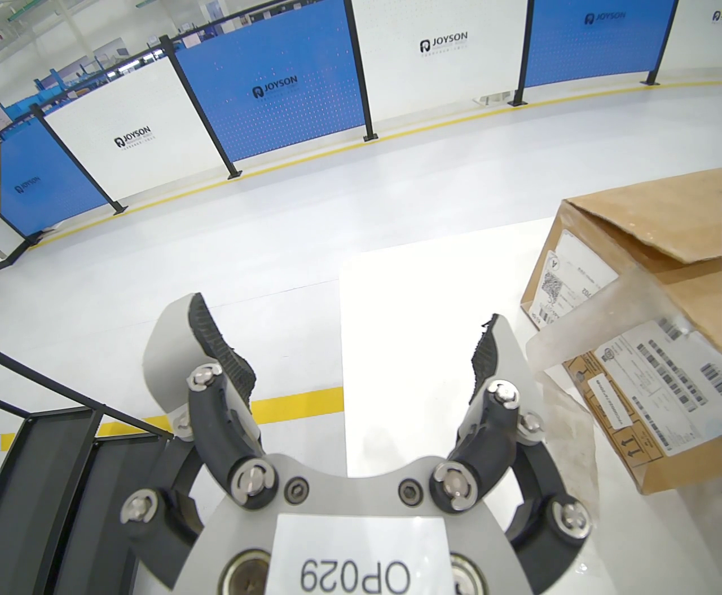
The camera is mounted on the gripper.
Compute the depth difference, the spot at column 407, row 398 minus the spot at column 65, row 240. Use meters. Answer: -2.27
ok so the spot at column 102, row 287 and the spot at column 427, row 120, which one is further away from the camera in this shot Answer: spot at column 427, row 120
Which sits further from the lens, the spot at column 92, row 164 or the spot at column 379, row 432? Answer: spot at column 92, row 164
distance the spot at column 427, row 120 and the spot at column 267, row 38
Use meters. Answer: 1.55
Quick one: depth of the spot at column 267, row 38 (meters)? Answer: 1.98
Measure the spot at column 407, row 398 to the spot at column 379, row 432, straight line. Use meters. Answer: 0.05
